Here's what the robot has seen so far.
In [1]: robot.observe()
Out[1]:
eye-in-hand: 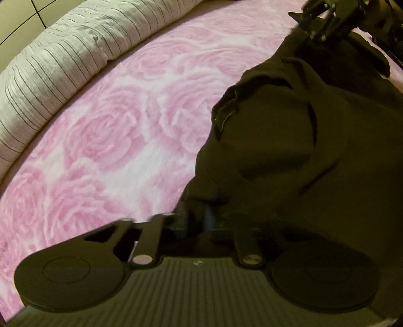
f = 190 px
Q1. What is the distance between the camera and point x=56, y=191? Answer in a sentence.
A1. By my estimate, point x=56, y=191 is 178 mm from the camera.

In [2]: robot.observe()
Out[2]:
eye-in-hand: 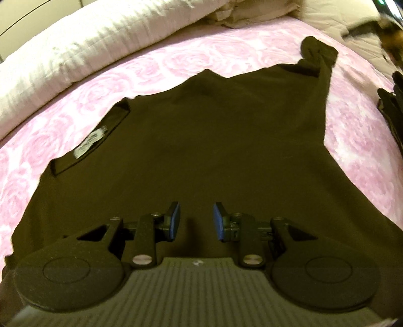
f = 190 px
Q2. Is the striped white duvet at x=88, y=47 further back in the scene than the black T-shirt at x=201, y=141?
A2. yep

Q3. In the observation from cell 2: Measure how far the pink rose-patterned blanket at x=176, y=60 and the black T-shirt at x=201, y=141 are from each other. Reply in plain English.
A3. Straight-line distance, the pink rose-patterned blanket at x=176, y=60 to the black T-shirt at x=201, y=141: 215 mm.

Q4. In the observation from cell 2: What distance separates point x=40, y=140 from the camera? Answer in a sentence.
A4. Measured from the camera, point x=40, y=140 is 249 mm away.

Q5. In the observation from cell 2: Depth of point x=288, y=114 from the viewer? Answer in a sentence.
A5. Measured from the camera, point x=288, y=114 is 256 mm away.

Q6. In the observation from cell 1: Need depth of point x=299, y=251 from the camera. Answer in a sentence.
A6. From the lens, point x=299, y=251 is about 61 mm away.

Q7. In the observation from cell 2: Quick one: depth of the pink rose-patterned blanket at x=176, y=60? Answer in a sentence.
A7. The camera's distance to the pink rose-patterned blanket at x=176, y=60 comes out to 337 mm.

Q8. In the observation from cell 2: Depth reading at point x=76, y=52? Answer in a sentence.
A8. Looking through the camera, point x=76, y=52 is about 266 mm away.

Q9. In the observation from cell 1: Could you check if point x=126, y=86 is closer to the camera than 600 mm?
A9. yep

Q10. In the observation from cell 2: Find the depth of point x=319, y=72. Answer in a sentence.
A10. The camera depth at point x=319, y=72 is 315 mm.

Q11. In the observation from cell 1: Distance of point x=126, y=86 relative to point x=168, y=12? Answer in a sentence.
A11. From point x=168, y=12 to point x=126, y=86 it is 204 mm.

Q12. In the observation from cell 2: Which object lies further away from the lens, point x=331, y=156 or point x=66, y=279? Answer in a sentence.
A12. Of point x=331, y=156 and point x=66, y=279, the camera is farther from point x=331, y=156.

